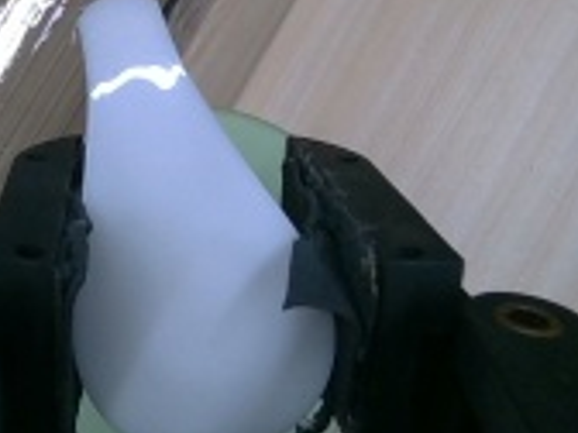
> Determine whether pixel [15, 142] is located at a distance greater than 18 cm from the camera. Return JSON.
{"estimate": true}
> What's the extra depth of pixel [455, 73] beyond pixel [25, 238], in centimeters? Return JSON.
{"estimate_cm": 27.6}
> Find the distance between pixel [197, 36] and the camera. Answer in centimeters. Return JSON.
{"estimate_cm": 33.9}
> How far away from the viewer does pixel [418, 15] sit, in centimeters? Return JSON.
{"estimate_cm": 35.2}
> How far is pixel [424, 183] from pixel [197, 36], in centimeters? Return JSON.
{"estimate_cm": 12.0}
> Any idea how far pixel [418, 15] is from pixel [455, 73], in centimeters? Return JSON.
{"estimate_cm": 3.1}
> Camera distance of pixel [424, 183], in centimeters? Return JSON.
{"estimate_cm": 34.7}
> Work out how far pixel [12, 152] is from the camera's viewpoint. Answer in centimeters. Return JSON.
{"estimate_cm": 32.6}
